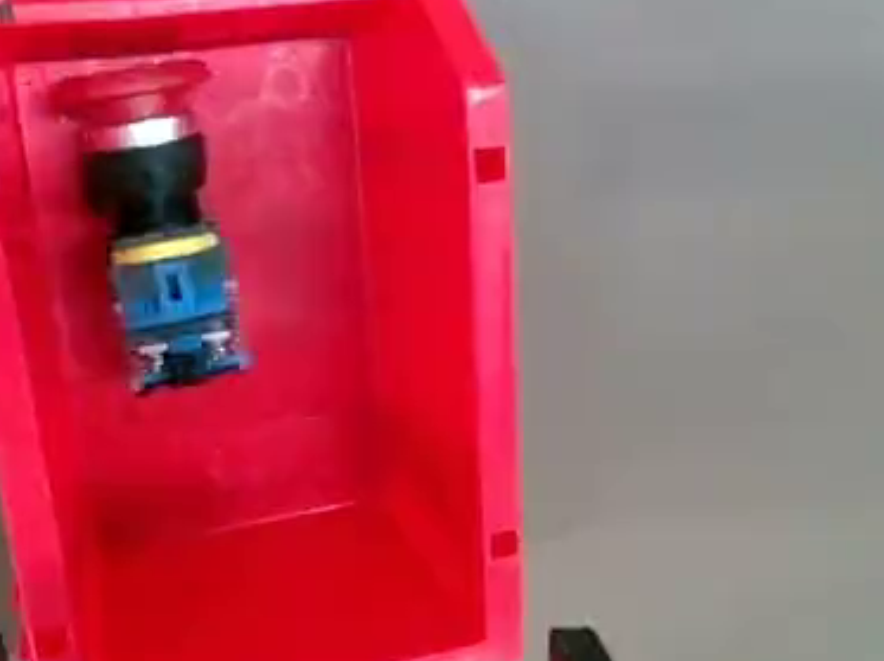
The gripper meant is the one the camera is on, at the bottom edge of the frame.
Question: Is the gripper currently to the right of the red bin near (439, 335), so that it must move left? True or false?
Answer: False.

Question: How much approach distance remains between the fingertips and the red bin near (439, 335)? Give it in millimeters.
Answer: Around 65 millimeters forward.

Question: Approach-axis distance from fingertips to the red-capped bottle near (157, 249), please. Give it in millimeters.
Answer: About 71 millimeters, forward only.

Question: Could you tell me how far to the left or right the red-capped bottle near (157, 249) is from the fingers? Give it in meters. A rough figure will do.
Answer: 0.03 meters left or so.

